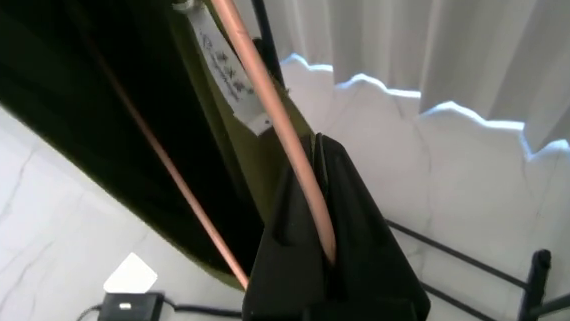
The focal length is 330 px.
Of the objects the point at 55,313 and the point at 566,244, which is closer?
the point at 566,244

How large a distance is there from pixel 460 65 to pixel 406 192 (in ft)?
1.632

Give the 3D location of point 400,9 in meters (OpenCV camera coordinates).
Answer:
(0.405, -0.530, 1.113)

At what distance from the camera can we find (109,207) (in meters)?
1.348

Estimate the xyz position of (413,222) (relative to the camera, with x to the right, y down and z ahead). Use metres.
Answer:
(0.441, 0.212, 1.109)

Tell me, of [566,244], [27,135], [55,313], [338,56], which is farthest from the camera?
[27,135]

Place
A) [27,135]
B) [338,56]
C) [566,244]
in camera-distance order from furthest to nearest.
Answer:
1. [27,135]
2. [338,56]
3. [566,244]

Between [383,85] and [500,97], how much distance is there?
0.462m

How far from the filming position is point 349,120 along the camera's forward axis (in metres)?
1.401

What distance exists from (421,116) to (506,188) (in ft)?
1.358

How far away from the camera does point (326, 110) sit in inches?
57.27

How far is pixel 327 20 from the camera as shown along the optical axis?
1272 millimetres

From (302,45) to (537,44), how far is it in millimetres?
937

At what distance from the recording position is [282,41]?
5.268ft

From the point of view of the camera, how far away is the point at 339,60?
1422 mm

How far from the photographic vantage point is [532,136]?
114.5cm

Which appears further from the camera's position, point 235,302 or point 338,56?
point 338,56

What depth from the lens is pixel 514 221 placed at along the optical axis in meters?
1.047

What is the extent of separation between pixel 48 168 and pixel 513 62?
194.7 centimetres

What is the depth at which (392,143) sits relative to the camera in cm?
129.7

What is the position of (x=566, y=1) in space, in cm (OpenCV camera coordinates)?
(73.4, -41.4, 81.8)

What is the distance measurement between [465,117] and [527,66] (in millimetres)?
315

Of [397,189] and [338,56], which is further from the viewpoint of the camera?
[338,56]
